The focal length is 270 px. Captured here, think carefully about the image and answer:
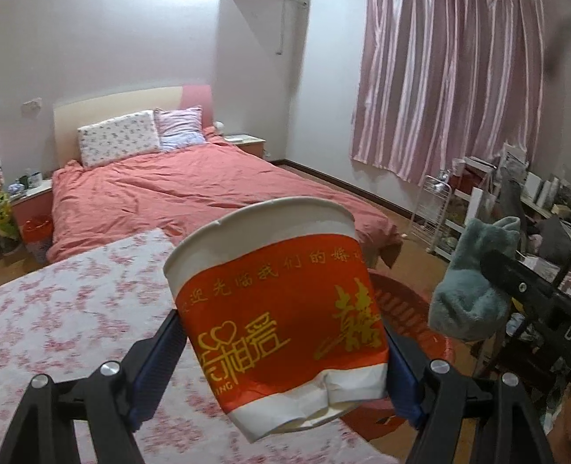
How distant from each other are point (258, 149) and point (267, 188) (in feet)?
4.310

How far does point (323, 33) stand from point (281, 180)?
2.126 metres

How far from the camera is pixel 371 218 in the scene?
1.226 metres

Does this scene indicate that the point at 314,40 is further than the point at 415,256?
Yes

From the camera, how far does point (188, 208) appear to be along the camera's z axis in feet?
3.789

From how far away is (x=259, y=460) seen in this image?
0.617ft

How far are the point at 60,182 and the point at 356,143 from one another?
256.5 cm

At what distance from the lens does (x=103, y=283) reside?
358 millimetres

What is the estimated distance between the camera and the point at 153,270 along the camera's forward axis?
40.2 cm

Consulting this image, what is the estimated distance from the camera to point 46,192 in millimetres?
1340

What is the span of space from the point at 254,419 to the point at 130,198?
4.564ft

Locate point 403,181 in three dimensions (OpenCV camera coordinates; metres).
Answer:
(1.100, -0.480, 2.343)

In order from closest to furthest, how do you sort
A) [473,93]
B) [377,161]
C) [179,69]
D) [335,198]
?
1. [335,198]
2. [473,93]
3. [179,69]
4. [377,161]

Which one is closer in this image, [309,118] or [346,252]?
[346,252]

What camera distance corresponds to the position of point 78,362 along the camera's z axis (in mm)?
234

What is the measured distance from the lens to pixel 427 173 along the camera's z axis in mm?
2057

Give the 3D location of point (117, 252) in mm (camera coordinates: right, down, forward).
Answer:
(-307, 35, 429)

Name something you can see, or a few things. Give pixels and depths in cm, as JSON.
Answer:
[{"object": "crumpled paper cup", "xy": [278, 319], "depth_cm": 8.7}]
